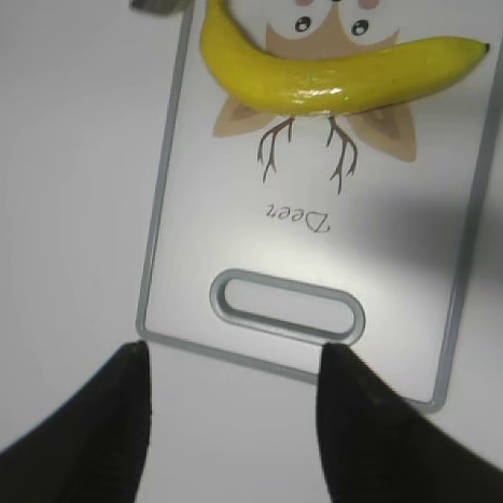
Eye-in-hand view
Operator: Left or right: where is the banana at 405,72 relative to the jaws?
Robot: right
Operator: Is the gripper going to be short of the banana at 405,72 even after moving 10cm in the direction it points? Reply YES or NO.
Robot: YES.
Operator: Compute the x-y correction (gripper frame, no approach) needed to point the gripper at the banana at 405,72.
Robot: Right: 10.5cm and up: 5.6cm.
